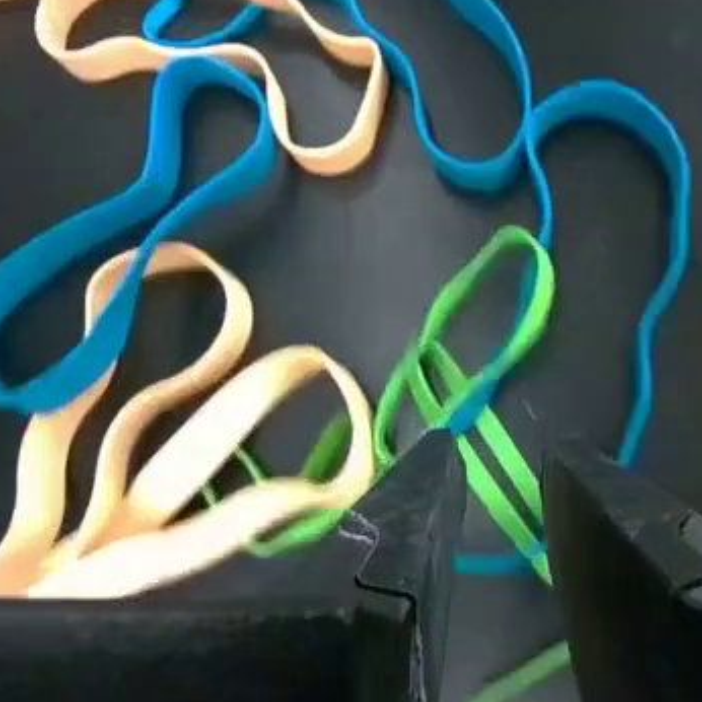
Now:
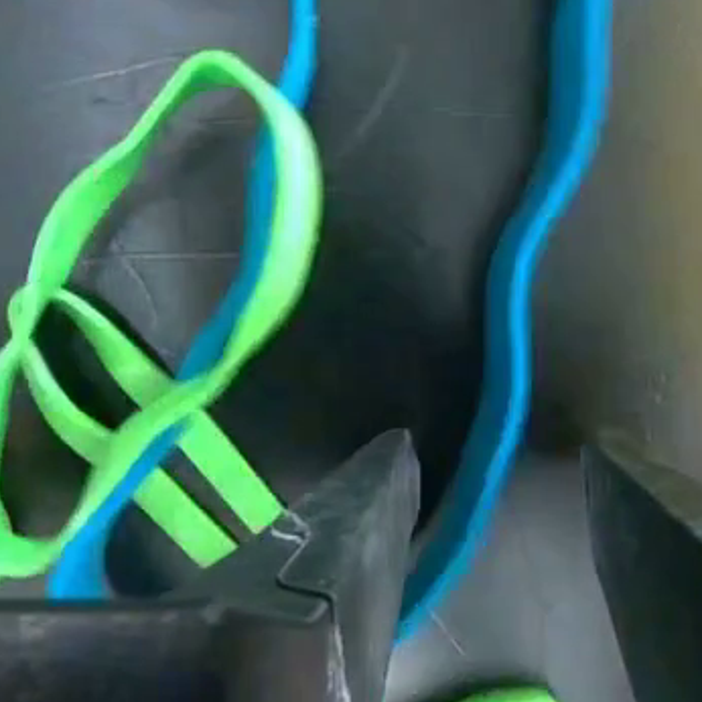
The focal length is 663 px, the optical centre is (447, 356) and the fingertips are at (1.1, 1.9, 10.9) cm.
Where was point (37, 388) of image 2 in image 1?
[421, 385]
